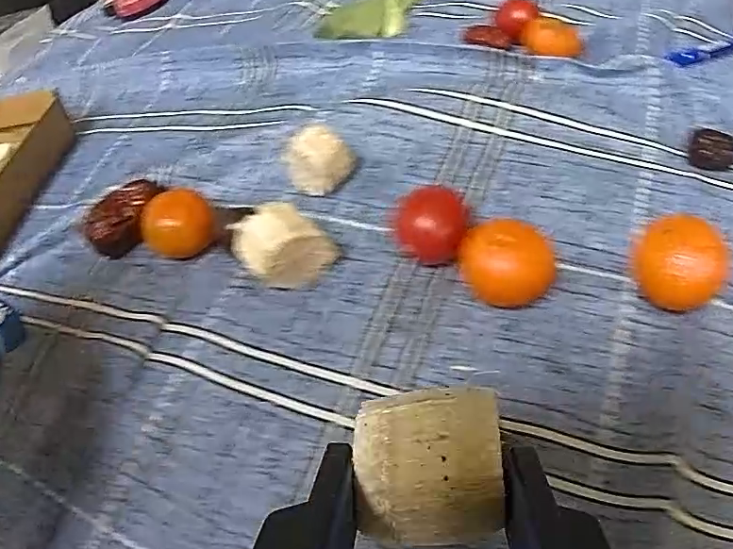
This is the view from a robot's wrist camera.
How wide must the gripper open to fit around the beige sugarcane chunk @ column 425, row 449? Something like 2.8cm.
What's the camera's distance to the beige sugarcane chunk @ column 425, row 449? The camera is 10.6cm from the beige sugarcane chunk @ column 425, row 449.
